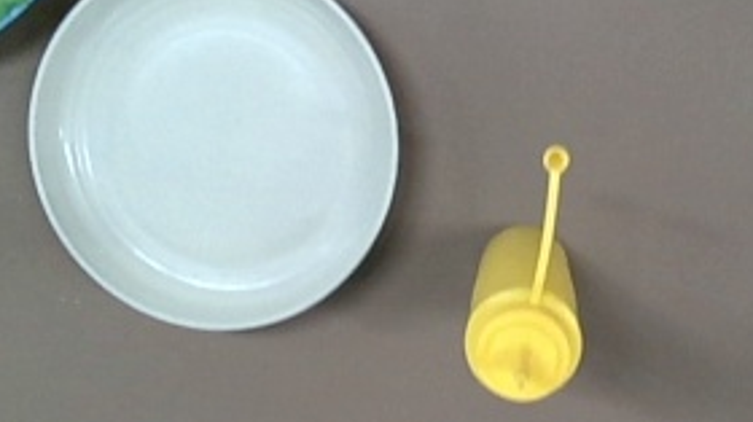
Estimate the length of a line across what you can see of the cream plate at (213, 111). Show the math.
True size ≈ 19.6 cm
Edge pixels: (30, 139), (396, 139)
Apparent size = 396 − 30 = 366 px
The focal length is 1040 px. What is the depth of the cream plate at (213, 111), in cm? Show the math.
Distance = focal length × true size ÷ apparent size = 1040 × 19.6 ÷ 366 = 55.7 cm
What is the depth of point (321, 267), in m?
0.56
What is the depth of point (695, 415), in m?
0.57
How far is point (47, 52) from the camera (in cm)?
53.9
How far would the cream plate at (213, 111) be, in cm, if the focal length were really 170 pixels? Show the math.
Distance = focal length × true size ÷ apparent size = 170 × 19.6 ÷ 366 = 9.1 cm
